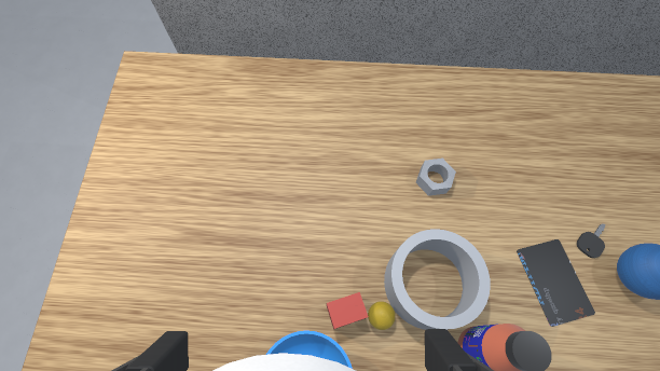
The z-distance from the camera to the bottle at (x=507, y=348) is 11.8in.
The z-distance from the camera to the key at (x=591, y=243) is 17.0in.
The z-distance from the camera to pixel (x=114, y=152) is 18.5in.
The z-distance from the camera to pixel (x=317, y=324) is 15.6in.
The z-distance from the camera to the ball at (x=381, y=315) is 14.7in.
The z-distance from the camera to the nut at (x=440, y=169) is 18.0in.
